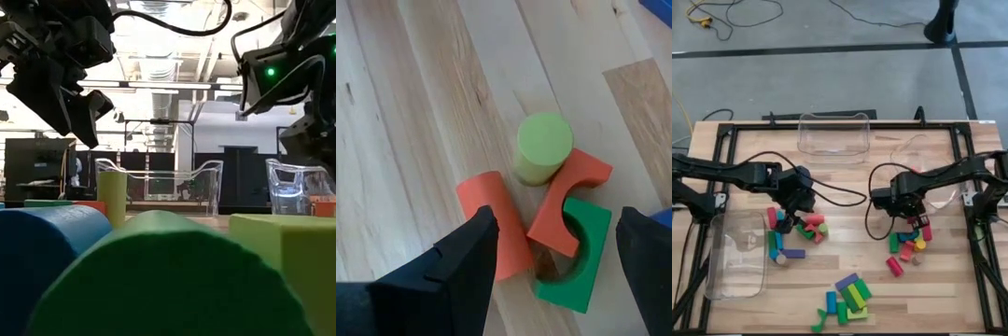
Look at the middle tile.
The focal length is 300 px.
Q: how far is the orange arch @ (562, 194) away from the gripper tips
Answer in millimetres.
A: Distance is 71 millimetres.
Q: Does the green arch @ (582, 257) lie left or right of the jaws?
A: Right.
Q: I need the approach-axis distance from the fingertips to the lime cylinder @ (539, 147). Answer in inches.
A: Still 2.1 inches.
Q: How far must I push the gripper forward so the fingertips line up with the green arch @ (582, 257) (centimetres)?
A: 5.7 centimetres ahead.
